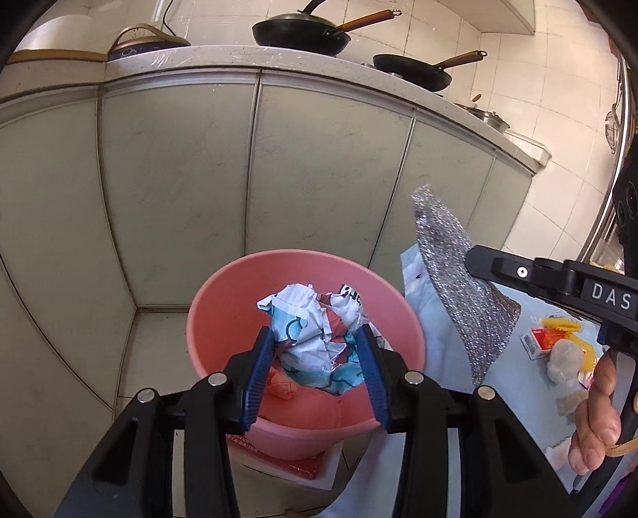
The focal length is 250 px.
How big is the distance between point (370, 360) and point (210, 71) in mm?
560

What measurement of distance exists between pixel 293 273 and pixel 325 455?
0.960 ft

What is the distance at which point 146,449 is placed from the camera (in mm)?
38

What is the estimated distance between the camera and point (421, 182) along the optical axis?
2.186 ft

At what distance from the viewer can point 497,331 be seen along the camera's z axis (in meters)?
0.112

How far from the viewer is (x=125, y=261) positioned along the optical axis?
54.6 centimetres

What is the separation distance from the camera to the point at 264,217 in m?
0.609

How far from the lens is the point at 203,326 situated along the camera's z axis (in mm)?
201

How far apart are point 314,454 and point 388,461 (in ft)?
0.626

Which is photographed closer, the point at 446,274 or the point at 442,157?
the point at 446,274

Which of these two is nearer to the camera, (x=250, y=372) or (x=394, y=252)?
(x=250, y=372)

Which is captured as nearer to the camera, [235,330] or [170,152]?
[235,330]

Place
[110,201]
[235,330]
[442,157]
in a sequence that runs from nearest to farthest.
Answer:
1. [235,330]
2. [110,201]
3. [442,157]

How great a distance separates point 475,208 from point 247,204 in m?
0.789

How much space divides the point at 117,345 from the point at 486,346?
77.0 cm

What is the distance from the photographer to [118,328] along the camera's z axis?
1.648ft

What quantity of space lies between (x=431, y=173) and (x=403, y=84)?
0.283 meters

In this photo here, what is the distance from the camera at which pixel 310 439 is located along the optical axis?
5.08 inches

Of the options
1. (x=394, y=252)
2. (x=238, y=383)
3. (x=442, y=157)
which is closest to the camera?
(x=238, y=383)

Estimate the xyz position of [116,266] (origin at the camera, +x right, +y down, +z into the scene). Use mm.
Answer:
(-556, 14, 519)

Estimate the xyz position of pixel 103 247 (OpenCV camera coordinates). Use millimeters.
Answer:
(-531, -36, 443)

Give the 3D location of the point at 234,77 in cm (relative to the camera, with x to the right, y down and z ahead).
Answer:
(-17.1, -37.8, 39.1)

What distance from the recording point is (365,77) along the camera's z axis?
17.46 inches
